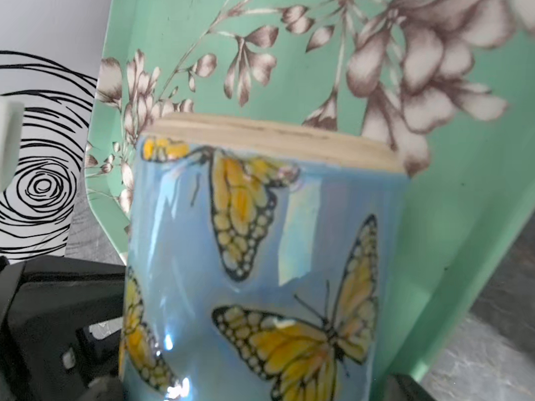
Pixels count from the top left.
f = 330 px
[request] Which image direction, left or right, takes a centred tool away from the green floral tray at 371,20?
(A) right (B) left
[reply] (B) left
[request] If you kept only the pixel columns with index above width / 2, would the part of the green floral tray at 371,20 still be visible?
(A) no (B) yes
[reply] (B) yes
